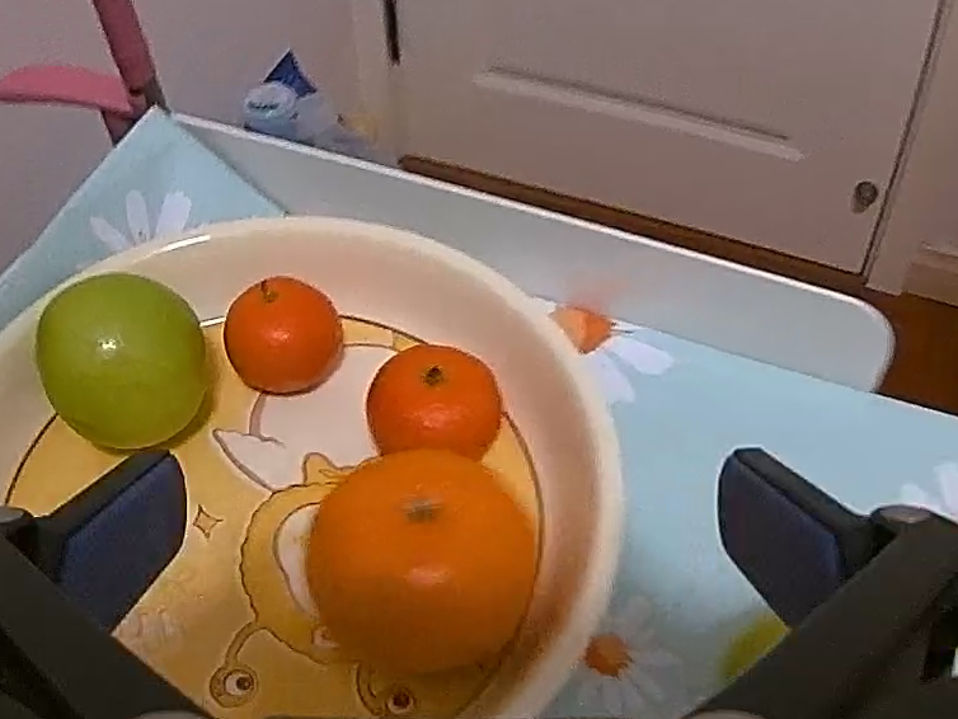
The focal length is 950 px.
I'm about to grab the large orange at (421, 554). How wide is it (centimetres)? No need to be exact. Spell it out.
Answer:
Five centimetres
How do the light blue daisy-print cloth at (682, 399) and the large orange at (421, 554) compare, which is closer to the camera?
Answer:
The large orange
